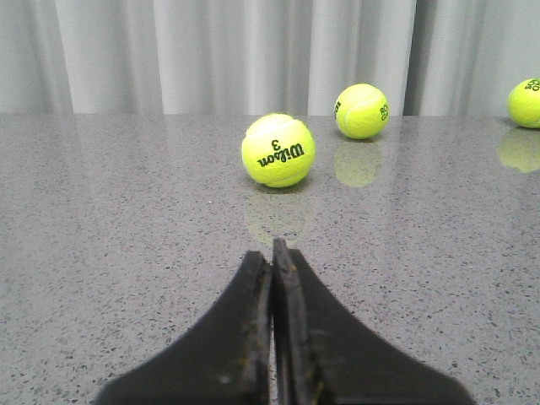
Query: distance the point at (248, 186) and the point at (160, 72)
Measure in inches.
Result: The point at (248, 186) and the point at (160, 72) sit about 13.5 inches from each other.
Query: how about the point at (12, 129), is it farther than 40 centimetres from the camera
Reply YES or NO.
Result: YES
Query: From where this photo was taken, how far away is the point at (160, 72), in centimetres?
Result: Measured from the camera, the point at (160, 72) is 65.0 centimetres away.
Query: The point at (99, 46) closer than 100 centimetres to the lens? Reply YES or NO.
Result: YES
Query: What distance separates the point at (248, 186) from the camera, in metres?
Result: Measured from the camera, the point at (248, 186) is 0.397 metres away.
